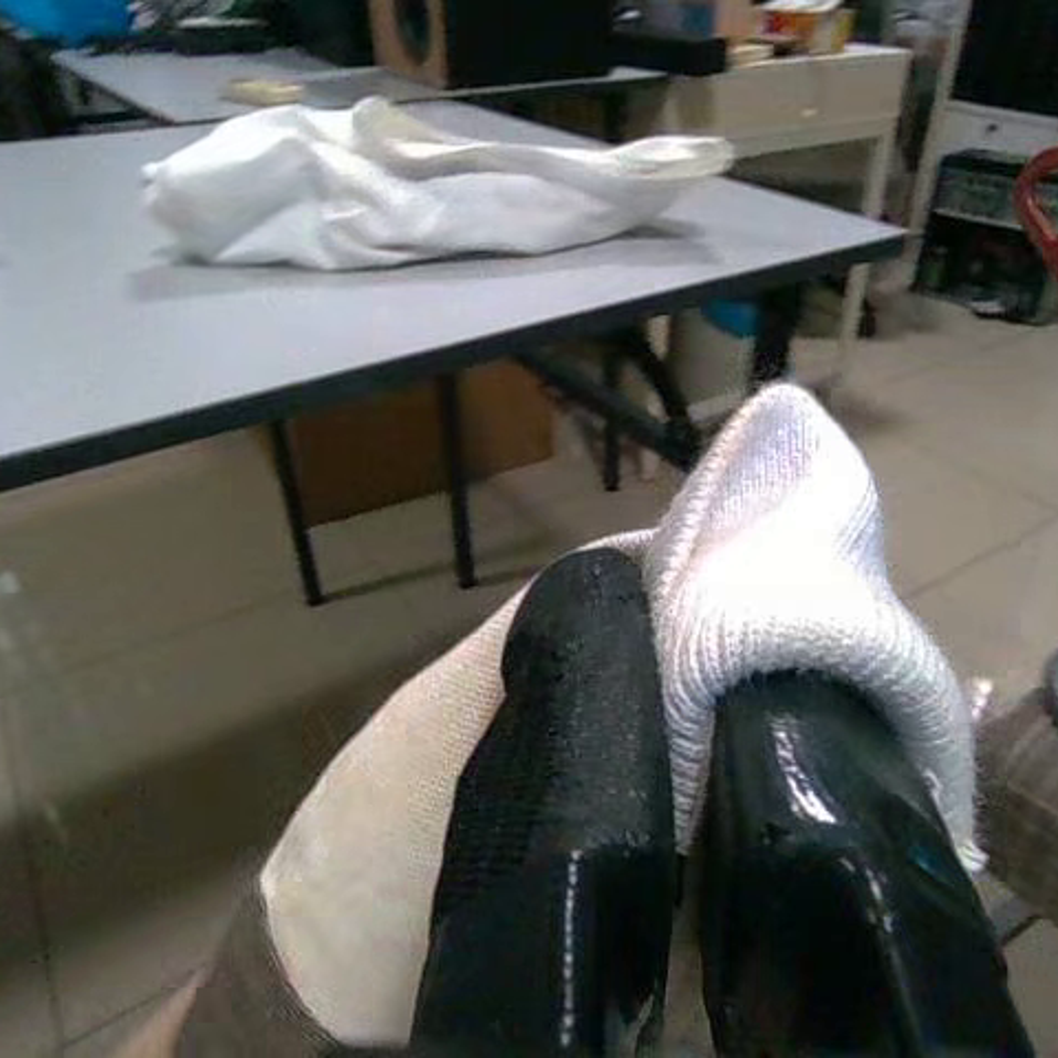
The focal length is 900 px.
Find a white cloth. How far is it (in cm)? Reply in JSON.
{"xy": [287, 186], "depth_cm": 54.7}
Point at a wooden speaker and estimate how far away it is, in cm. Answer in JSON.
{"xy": [439, 42], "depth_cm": 108.5}
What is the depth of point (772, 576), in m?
0.072
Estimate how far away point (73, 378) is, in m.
0.444
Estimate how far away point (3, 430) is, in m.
0.400
